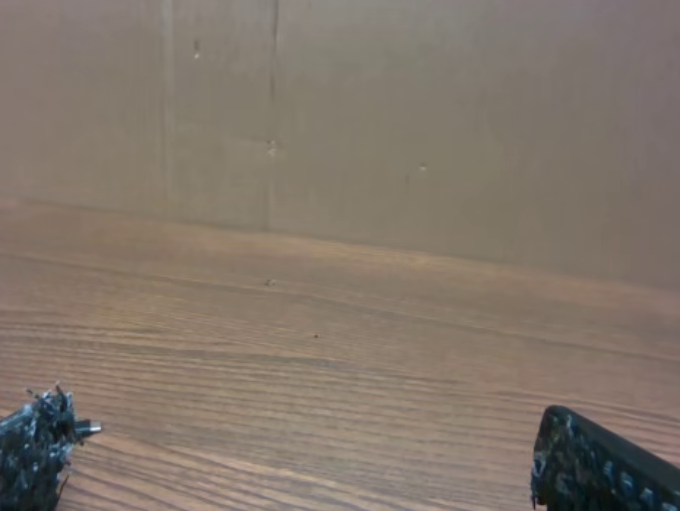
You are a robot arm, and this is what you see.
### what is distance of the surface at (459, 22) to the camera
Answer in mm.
535 mm

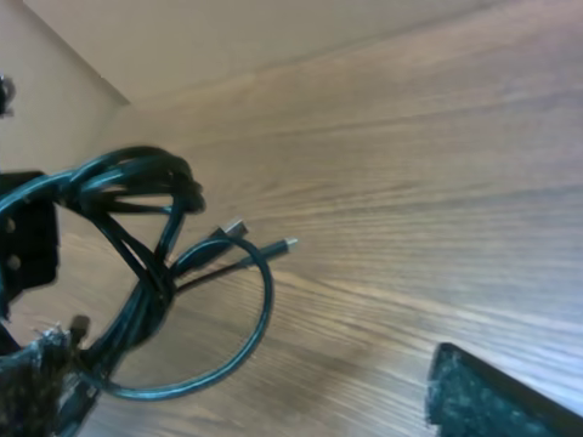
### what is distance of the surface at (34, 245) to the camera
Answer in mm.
210 mm

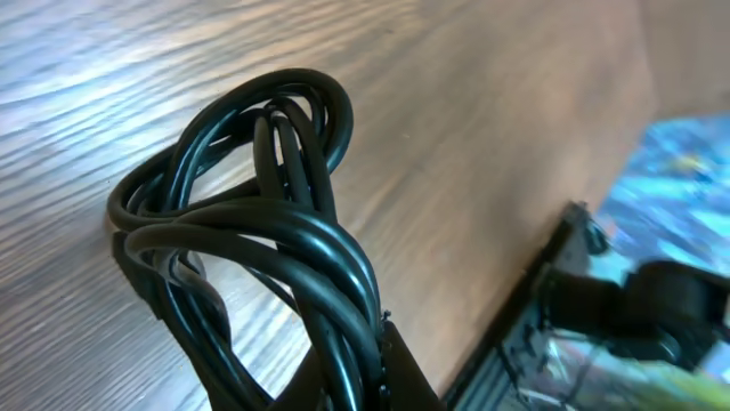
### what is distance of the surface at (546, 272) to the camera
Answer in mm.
415 mm

